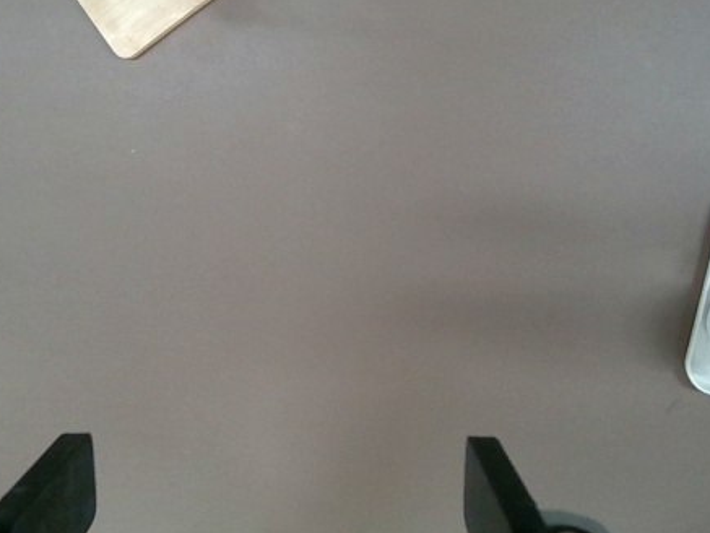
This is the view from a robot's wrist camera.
In this picture, how far from the camera is the point at (705, 509)? (Unit: millimeters) Number only.
720
Where along the depth axis is the point at (644, 80), counting from the camera? (Unit: millimeters) Number only.
614
how far away is the point at (434, 73) from the camera in this shot
(Unit: millimeters) Number only.
611
what depth is the tray near (705, 359) at
(Unit: millimeters) Number only.
674
How far off is the point at (444, 26) from whoever took this picture? (Unit: millimeters) Number only.
601
